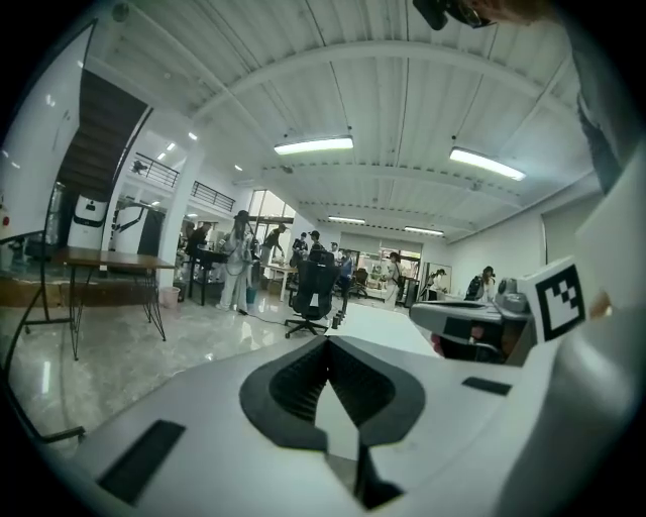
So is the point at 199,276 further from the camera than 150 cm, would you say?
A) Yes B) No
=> A)
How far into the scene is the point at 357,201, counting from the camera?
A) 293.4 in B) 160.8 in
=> B)
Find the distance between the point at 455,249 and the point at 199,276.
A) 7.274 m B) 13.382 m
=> A)
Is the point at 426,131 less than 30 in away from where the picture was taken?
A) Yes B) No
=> B)
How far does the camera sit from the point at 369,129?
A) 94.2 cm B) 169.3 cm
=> B)
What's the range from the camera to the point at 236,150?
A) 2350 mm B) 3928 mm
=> A)
